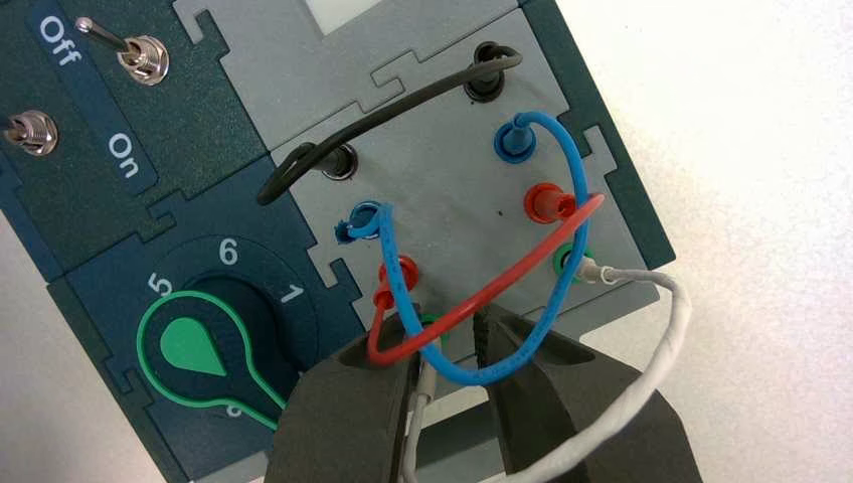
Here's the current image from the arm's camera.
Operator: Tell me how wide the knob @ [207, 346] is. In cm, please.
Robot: ~5 cm
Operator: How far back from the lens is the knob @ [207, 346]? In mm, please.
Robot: ~144 mm
